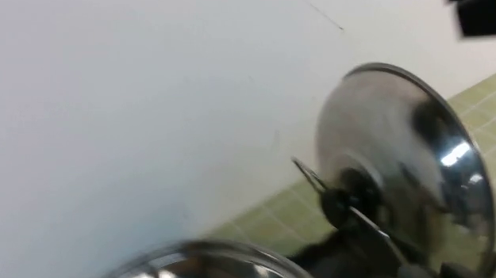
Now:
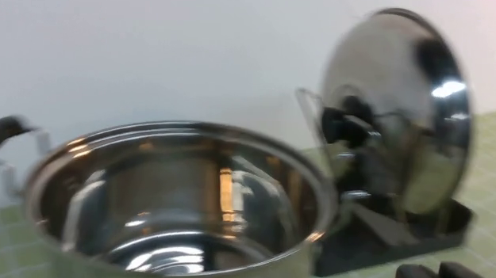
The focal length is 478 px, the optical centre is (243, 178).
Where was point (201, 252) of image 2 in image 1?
out of view
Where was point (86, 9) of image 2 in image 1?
[30, 151]
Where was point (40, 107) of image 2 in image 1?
[14, 255]
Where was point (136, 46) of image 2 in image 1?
[97, 164]
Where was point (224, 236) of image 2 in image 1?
out of view
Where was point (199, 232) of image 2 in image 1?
out of view
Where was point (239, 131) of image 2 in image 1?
[227, 246]
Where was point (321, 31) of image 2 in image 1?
[294, 76]
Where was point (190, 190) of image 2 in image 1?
out of view
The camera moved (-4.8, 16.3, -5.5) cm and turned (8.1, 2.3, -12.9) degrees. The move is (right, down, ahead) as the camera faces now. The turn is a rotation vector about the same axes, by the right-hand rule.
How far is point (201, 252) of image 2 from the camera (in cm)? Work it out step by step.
Match in image 1: out of view, so can't triangulate
Estimated depth ≈ 50.0 cm
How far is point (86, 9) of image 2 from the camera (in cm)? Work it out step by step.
Match in image 1: (30, 151)
Lens distortion: small
Corrected for the turn = (30, 151) rotated by (-8.1, -2.3, 12.9) degrees = (12, 168)
Shift in y = 168 - 9 = 159 px
Pixels from centre = 168 - 178 = -10 px
Depth = (focal length · move down - pixels from centre · move ahead) / shift = (478 · 16.3 - (-10) · (-5.5)) / 159 = (7791.4 - 55) / 159 = 7736.4 / 159 = 48.7 cm
